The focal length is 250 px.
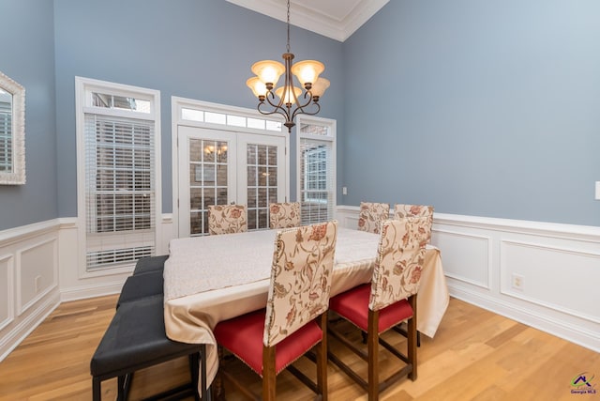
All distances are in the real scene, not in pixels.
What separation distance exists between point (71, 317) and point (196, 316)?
83.2 inches

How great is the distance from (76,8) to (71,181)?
1816mm

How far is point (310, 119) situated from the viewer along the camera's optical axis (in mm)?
4109

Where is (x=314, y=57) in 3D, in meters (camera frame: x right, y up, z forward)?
(0.24, 2.32, 4.09)

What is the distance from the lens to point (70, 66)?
2.62m

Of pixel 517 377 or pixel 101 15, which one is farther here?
pixel 101 15

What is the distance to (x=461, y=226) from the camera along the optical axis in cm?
268

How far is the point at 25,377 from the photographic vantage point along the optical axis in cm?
159

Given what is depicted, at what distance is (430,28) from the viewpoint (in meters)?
2.99

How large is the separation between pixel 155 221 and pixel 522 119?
3.96m

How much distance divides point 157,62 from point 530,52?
150 inches

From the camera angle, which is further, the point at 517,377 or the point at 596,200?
the point at 596,200

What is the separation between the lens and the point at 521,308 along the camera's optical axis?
2229 millimetres

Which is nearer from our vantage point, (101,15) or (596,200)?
(596,200)

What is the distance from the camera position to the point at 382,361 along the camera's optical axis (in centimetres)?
174

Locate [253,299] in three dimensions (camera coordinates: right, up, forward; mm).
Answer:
(-232, -491, 1255)

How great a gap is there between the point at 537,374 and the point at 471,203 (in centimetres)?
151

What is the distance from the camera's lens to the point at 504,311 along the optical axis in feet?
7.64

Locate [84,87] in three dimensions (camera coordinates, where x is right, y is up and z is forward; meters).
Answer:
(-2.31, 1.21, 2.70)

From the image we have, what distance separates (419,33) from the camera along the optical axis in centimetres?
312

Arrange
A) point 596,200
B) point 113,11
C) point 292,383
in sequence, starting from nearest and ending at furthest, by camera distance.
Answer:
point 292,383, point 596,200, point 113,11

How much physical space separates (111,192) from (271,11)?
3.27m

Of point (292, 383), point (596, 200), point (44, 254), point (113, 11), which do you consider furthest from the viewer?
point (113, 11)
